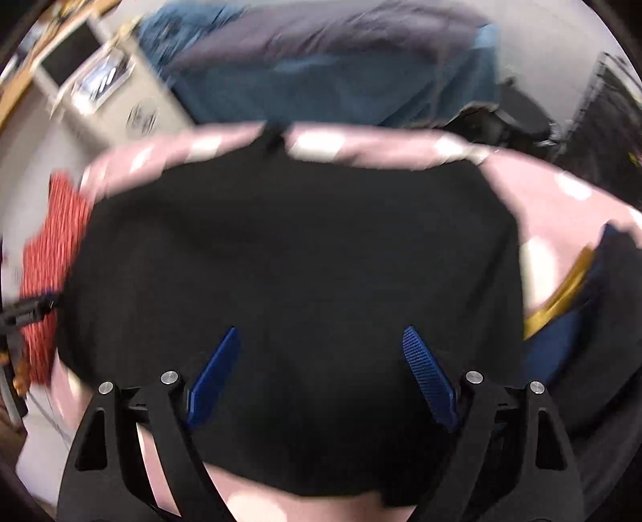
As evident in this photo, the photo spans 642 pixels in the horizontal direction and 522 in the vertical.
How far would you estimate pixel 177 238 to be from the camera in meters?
0.226

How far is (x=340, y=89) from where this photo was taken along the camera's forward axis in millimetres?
670

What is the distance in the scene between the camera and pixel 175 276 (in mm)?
211

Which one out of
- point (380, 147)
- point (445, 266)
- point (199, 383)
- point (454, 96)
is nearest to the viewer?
point (199, 383)

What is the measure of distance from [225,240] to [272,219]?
0.160ft

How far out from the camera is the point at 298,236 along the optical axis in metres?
0.204

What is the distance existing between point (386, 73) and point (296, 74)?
0.335 m

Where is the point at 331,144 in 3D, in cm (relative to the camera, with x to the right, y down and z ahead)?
(1.4, -14.1, 27.5)

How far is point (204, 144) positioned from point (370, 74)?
0.534 metres

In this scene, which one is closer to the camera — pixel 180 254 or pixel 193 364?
pixel 193 364

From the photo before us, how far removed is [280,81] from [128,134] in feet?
2.208

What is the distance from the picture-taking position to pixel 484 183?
213 mm

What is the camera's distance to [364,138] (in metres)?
0.268

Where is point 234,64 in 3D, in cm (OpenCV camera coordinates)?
(-35.2, -81.7, 73.4)

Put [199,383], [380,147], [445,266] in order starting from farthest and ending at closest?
[380,147], [445,266], [199,383]

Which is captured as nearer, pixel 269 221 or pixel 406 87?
pixel 269 221

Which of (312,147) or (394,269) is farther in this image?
(312,147)

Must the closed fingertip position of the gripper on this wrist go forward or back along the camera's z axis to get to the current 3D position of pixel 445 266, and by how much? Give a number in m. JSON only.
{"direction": "forward", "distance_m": 0.044}

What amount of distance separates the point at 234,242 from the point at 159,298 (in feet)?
0.319

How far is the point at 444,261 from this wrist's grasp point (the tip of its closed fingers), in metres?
0.112

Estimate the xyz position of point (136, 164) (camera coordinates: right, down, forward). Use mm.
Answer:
(-375, -198, 374)

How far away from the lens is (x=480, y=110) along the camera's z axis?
59.3 centimetres

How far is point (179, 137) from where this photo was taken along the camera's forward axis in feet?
1.194

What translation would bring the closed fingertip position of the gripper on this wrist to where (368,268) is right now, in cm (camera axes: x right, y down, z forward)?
(3.6, -3.1, 5.4)

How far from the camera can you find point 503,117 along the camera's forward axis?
555 mm

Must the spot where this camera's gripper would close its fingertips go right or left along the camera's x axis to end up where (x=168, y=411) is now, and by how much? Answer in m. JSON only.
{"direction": "left", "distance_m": 0.046}
